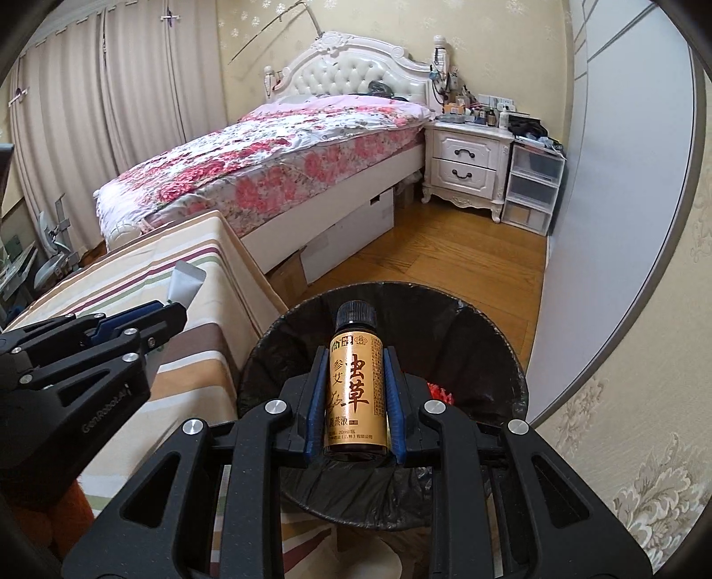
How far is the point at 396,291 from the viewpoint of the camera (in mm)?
329

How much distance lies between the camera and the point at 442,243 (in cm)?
138.0

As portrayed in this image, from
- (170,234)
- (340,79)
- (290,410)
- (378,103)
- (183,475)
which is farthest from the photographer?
(340,79)

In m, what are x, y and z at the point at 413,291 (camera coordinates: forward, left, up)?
(0.323, -0.067, -0.006)

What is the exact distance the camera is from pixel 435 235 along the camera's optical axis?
1440 mm

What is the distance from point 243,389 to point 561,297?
0.855m

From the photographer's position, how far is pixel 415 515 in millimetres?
141

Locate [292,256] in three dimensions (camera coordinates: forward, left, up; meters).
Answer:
(0.977, 0.236, 0.113)

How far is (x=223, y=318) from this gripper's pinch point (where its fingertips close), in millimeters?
145

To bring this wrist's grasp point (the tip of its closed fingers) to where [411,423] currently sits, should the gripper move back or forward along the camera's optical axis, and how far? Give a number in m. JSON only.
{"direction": "back", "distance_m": 0.056}

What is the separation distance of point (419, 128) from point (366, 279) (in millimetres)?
932

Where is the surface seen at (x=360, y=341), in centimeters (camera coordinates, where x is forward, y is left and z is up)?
(11.0, -0.1, -2.2)

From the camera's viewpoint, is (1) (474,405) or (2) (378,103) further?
(2) (378,103)

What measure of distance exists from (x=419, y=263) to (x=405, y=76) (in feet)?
4.763

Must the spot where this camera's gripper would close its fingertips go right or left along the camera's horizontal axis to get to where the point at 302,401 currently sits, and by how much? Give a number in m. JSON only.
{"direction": "left", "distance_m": 0.018}

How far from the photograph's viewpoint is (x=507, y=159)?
1259 mm

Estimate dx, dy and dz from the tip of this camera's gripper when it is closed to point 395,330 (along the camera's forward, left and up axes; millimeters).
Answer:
(206, -46, -17)

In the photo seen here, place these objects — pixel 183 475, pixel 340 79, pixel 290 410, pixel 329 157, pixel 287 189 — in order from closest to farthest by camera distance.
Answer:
pixel 183 475
pixel 290 410
pixel 287 189
pixel 329 157
pixel 340 79

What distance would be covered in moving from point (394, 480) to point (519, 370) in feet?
0.501

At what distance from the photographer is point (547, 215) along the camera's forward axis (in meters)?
1.314

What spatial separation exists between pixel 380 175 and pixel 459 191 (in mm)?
593

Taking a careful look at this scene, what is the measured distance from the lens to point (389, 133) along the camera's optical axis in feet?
3.823

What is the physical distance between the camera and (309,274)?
1.169m

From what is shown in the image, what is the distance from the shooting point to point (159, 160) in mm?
1107

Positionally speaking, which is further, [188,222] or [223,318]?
[188,222]

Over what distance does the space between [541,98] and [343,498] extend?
2.100 metres

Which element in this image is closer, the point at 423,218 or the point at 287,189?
the point at 287,189
